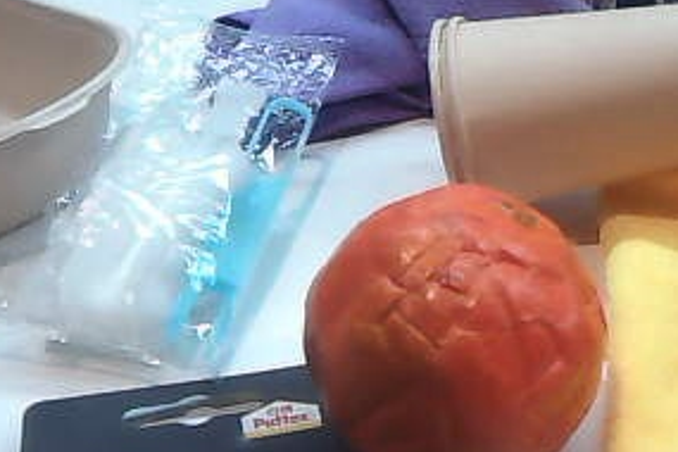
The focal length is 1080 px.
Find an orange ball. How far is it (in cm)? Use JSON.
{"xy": [455, 322], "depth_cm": 24.6}
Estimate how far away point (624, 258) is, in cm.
34.1
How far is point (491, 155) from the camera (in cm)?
34.6
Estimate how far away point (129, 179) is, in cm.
34.1
